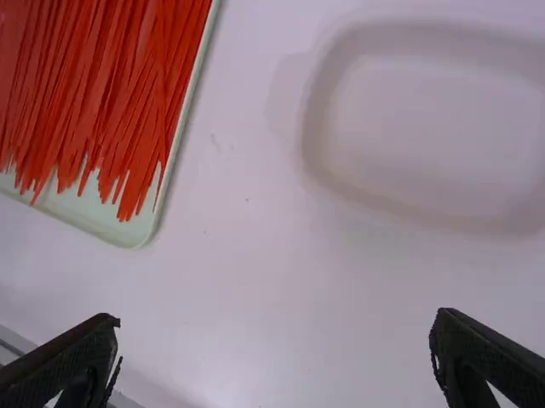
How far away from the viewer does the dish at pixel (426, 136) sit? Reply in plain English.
Approximately 25.6 centimetres.
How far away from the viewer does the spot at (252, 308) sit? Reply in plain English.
Approximately 30.4 centimetres.
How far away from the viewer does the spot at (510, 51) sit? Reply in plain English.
Approximately 23.3 centimetres.
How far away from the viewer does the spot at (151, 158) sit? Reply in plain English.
Approximately 31.7 centimetres.
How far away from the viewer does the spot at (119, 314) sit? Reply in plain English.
Approximately 34.3 centimetres.
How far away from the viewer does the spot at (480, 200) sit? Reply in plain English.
Approximately 24.8 centimetres.
